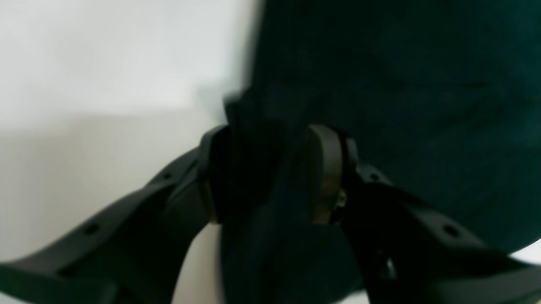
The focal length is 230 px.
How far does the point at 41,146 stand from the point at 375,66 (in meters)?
0.180

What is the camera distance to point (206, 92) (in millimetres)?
122

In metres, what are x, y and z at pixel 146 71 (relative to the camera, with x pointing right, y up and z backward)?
(-0.064, 0.041, -0.114)

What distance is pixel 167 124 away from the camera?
12.0cm

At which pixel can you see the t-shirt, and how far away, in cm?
[401,85], 13.9 cm

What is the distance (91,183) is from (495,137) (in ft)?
0.815

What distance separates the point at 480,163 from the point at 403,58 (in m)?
0.093

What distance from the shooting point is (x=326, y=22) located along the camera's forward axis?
0.123 metres

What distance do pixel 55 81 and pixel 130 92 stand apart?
1.27 inches

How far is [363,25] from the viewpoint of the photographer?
5.05 inches

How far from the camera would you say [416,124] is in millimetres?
145

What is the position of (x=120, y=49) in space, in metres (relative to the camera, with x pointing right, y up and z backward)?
(-0.075, 0.051, -0.110)

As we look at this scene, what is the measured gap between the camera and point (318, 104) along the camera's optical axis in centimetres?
13.0

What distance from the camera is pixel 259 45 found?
11.9 cm

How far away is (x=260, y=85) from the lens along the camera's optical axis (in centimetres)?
11.8
